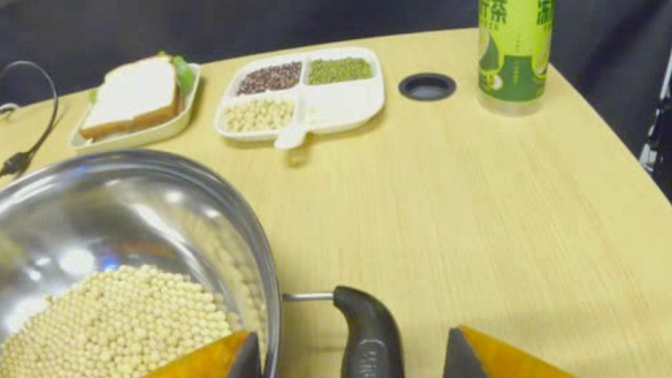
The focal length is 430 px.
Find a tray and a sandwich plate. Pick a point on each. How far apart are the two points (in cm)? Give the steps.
Tray: pixel (339, 105), depth ≈ 37.6 cm
Sandwich plate: pixel (178, 123), depth ≈ 40.7 cm
Difference in the image plane ≈ 16.2 cm
Depth difference = 40.7 - 37.6 = 3.1 cm
Distance = √(difference in the image plane² + depth difference²) = √(16.2² + 3.1²) = 16.5 cm
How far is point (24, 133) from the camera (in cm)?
47.3
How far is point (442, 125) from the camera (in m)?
0.352
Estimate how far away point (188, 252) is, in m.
0.244
